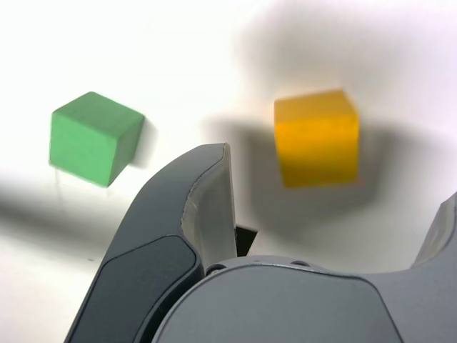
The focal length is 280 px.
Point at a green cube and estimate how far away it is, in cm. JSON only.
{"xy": [96, 131], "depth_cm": 15.7}
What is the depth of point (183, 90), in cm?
17.8
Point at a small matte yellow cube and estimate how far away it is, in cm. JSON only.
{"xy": [316, 125], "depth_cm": 13.8}
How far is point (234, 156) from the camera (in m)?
0.20
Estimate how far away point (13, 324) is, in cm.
41.2
